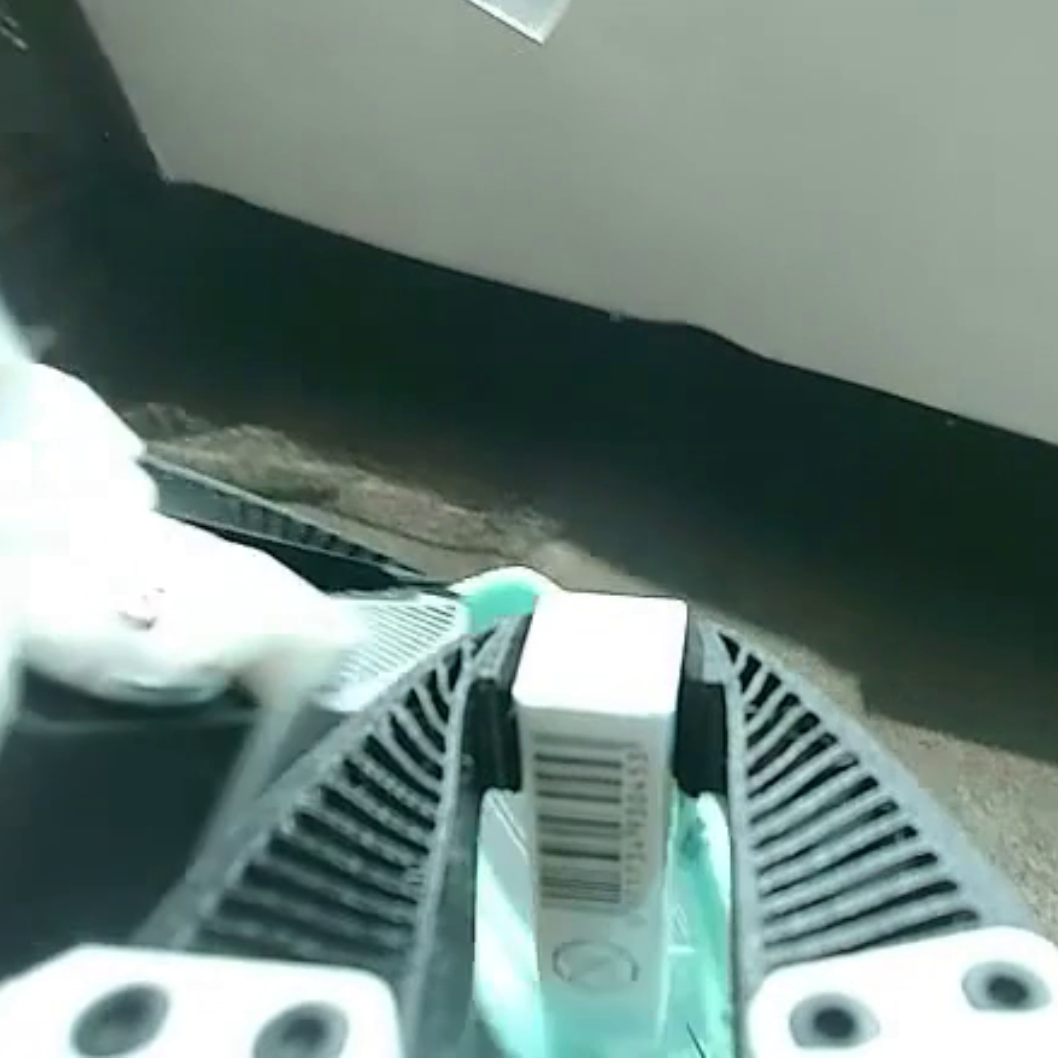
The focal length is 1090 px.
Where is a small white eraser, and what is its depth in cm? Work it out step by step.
Location: (596, 683)
Opposite edges: (529, 811), (669, 818)
Size in pixels = sqrt((669 - 529)**2 + (818 - 811)**2) = 140 px
Actual size ~ 1.6 cm
Distance = focal length * actual size / size in pixels = 1090 * 1.6 / 140 = 12.5 cm
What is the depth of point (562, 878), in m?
0.13
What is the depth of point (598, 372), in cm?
55.1
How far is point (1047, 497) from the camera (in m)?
0.45
